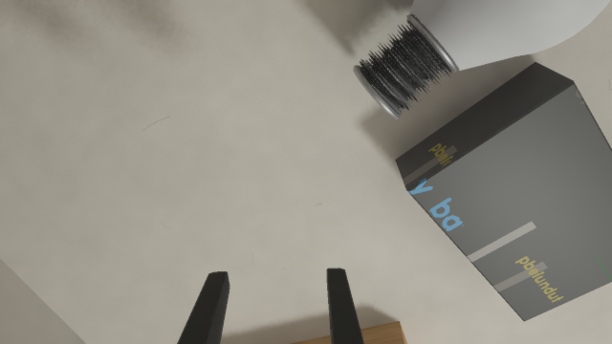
the bulb at (466, 41) camera distance: 4.5 inches.
depth gap the spot at (344, 240) vs the box at (522, 190): 2.0 inches.
closer one (the spot at (328, 75), the spot at (412, 68)): The spot at (412, 68).
